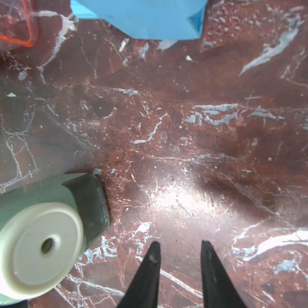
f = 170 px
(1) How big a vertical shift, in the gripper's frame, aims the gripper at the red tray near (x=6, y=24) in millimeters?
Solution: 115 mm up
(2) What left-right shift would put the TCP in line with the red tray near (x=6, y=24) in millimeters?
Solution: 165 mm to the left
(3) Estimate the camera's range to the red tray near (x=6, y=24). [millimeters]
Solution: around 162 mm
